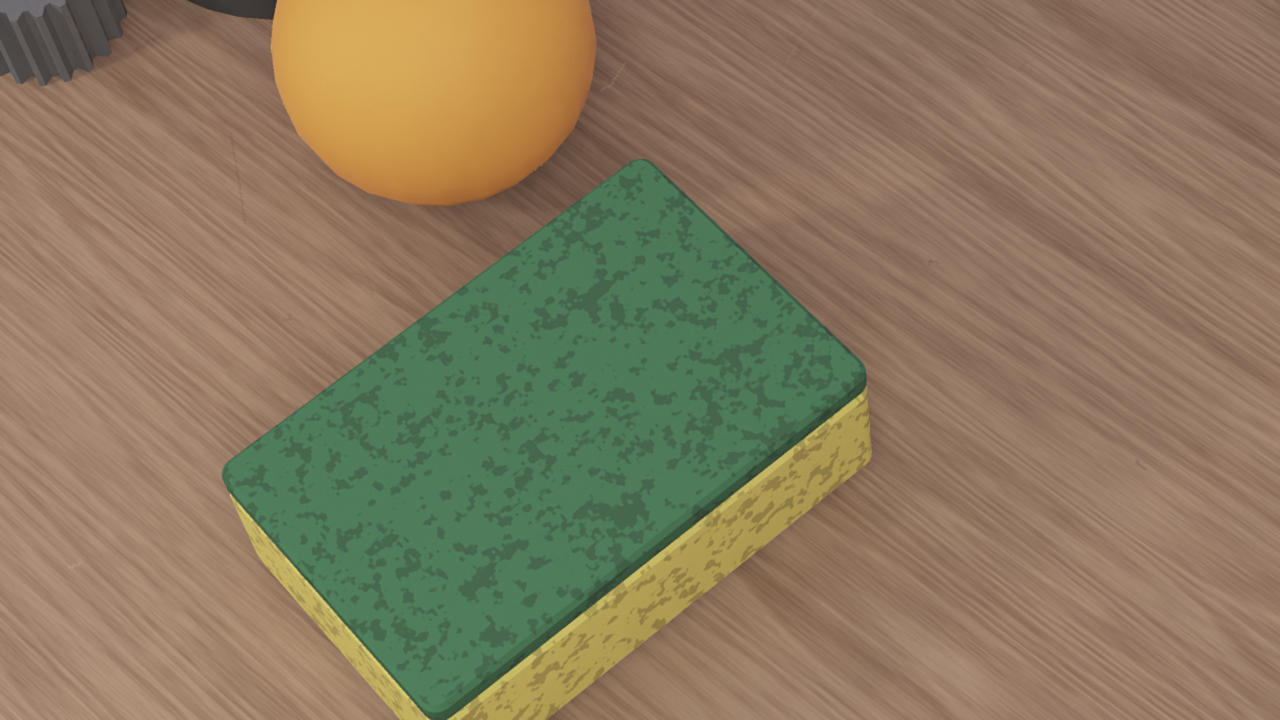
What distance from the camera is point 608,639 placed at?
0.576 m

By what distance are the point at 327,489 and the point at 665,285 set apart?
0.076 meters

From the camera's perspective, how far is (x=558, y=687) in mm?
575

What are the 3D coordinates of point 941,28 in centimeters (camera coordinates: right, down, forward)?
(6.5, -7.2, 65.7)

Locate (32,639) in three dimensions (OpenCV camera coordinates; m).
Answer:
(-0.121, 0.056, 0.604)

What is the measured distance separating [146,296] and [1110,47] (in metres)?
0.212

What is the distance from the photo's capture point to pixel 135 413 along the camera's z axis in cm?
62.8

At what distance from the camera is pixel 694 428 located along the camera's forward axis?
57.2 cm

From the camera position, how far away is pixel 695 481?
0.567 meters

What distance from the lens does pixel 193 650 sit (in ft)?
1.965

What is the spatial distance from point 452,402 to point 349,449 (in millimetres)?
22

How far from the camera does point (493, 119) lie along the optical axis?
0.604 metres

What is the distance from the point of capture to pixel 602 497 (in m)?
0.567

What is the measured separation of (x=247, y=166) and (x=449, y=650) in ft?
0.487

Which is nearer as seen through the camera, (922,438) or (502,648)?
(502,648)

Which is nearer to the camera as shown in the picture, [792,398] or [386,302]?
[792,398]

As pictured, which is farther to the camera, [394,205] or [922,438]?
[394,205]
